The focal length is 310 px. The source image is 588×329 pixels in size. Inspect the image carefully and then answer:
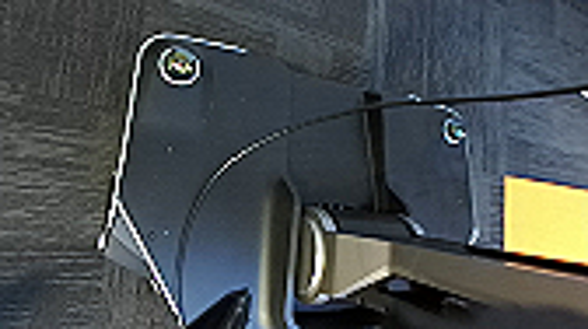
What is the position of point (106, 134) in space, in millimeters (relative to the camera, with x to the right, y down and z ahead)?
(-367, -77, 627)

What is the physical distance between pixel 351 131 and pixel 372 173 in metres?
0.088

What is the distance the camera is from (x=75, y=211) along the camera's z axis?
0.598m

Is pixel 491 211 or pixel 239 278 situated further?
pixel 491 211

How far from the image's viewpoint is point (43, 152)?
58.4 cm

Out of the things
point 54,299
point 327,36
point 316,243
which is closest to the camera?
point 316,243

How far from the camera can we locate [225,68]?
0.466 metres

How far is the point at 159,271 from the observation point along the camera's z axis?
0.379m

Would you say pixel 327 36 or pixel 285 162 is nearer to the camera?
pixel 285 162

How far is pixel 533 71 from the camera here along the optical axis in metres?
1.263

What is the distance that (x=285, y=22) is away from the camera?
81.5 centimetres

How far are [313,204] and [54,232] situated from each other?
48.7 centimetres

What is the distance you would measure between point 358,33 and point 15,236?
3.071 ft

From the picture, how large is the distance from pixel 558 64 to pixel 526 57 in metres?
0.226

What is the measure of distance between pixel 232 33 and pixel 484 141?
920mm

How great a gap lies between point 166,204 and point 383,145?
1.258ft

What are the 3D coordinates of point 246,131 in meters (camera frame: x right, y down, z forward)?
(-0.063, -0.062, 0.462)

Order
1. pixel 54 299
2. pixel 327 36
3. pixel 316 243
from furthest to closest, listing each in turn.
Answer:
pixel 327 36, pixel 54 299, pixel 316 243

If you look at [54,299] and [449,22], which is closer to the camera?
[54,299]

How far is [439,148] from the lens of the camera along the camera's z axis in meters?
0.631

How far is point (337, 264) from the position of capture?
35.9 cm

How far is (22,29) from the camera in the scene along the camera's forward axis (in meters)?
0.582

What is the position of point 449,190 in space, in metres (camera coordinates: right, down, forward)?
(0.317, 0.035, 0.621)
